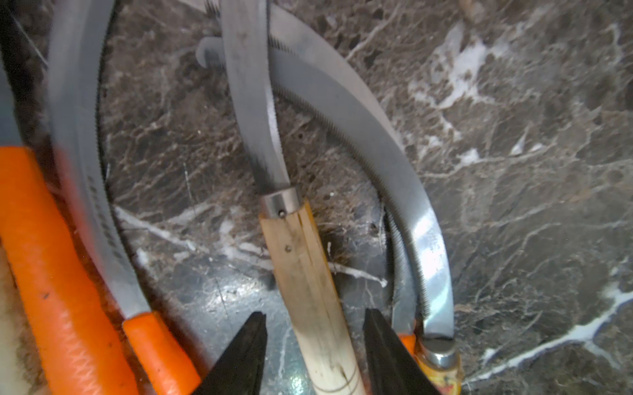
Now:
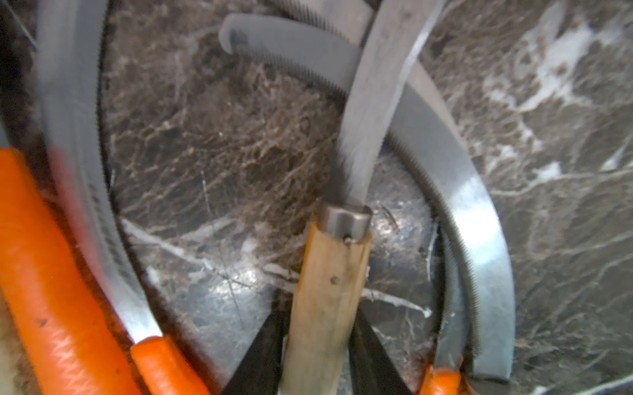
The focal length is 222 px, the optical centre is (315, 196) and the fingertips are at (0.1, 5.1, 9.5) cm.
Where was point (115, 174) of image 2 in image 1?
[110, 167]
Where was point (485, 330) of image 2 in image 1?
[429, 293]
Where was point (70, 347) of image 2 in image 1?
[68, 319]
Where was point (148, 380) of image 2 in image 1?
[137, 351]
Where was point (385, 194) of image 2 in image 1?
[338, 179]
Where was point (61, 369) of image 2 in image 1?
[60, 339]
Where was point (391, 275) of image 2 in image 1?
[349, 249]
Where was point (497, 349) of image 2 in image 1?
[441, 310]
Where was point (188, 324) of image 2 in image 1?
[174, 301]
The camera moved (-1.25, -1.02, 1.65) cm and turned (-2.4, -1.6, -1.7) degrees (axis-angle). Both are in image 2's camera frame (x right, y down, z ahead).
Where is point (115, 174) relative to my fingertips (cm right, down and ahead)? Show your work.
Same point in image 1: (110, 167)
Lens distortion: small, but non-square pixels can throw off triangulation
Depth ≈ 7.7 cm
Right of the camera = (x − centre x) × depth / focal length = (115 − 315) × 7.7 / 222 = -6.9 cm
Down from the camera = (y − centre y) × depth / focal length = (174 − 196) × 7.7 / 222 = -0.8 cm
From the fingertips = (right, down, depth) − fingertips = (-6.9, -0.8, 7.7) − (0.1, 5.1, 9.5) = (-7.0, -5.9, -1.8) cm
Between the fingers? no
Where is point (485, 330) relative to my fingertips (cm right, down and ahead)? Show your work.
Same point in image 1: (429, 293)
Lens distortion: small
Without the rotation = (429, 293) rotated by (2.4, 1.6, 1.7) degrees = (432, 287)
Parallax in x = 432 − 485 = -53 px
Pixels from centre = 432 − 315 = 117 px
Depth = (focal length × move right − pixels from centre × move ahead) / parallax = (222 × (-1.25) − 117 × 1.65) / (-53) = (-277.5 − 193.05) / (-53) = -470.55 / (-53) = 8.9 cm
Right of the camera ≈ 6.8 cm
Down from the camera ≈ 5.1 cm
From the fingertips = (right, down, depth) − fingertips = (6.8, 5.1, 8.9) − (0.1, 5.1, 9.5) = (6.7, 0.0, -0.6) cm
Between the fingers? no
